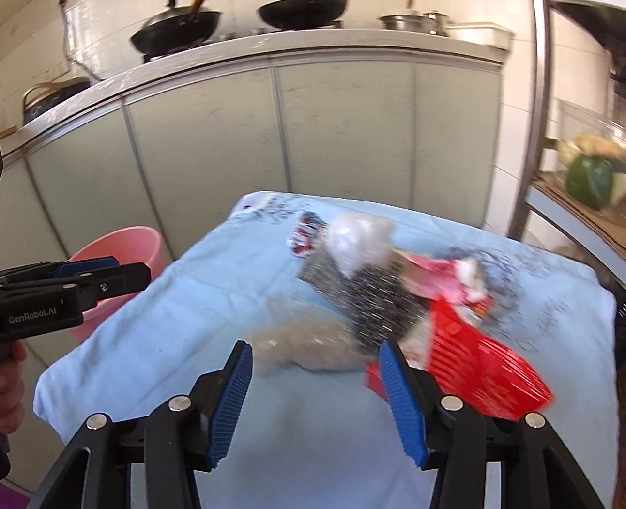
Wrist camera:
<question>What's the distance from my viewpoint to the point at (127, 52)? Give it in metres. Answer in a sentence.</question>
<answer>Seen from the camera, the point at (127, 52) lies at a depth of 0.867 m.</answer>
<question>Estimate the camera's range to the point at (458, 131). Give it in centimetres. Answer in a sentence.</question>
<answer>The camera is separated from the point at (458, 131) by 83.9 cm.</answer>
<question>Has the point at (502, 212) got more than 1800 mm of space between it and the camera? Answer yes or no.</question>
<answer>no</answer>
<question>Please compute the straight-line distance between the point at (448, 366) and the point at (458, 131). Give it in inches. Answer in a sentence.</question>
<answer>The real-world distance between the point at (448, 366) and the point at (458, 131) is approximately 36.4 in.</answer>
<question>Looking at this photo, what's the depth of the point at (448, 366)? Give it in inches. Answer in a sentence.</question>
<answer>The depth of the point at (448, 366) is 5.9 in.</answer>
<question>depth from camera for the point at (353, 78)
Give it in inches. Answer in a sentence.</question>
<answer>The distance from the camera to the point at (353, 78) is 27.2 in.</answer>
